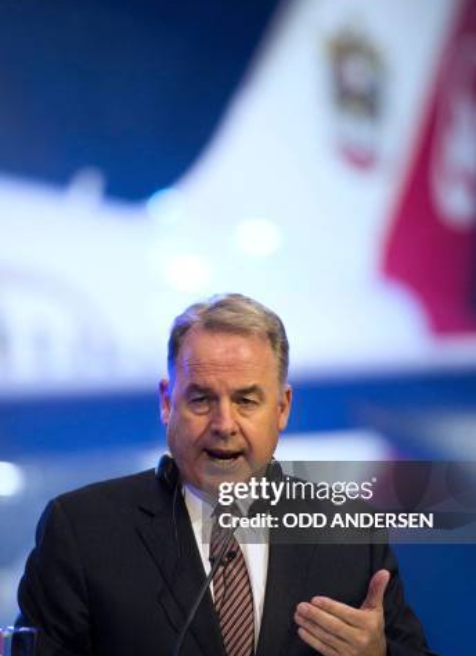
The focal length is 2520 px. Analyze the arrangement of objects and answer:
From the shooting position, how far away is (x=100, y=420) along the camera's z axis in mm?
6963

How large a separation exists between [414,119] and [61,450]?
1.44 metres

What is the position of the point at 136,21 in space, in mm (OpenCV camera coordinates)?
(-300, -903, 7439)

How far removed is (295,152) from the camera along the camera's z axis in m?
7.23

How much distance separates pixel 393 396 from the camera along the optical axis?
277 inches

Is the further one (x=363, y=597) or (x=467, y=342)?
(x=467, y=342)

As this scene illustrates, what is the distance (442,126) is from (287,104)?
0.46 metres

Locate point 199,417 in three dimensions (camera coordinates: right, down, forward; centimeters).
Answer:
(-8, 20, 562)

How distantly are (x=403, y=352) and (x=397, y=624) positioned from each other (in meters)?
1.71

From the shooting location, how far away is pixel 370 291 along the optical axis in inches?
280

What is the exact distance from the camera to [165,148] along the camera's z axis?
7.25 metres

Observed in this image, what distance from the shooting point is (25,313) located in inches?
271

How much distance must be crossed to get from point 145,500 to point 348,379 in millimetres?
1367

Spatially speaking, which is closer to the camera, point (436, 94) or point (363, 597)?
point (363, 597)

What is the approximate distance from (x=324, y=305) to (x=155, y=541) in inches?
64.6

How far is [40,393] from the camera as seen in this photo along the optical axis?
691 centimetres

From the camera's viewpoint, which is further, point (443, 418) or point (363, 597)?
point (443, 418)

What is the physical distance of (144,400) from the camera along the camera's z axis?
6.99 meters

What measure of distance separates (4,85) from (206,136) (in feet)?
1.96

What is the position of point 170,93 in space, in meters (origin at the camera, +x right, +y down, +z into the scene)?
(-0.20, -0.68, 7.36)

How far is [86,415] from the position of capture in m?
6.95
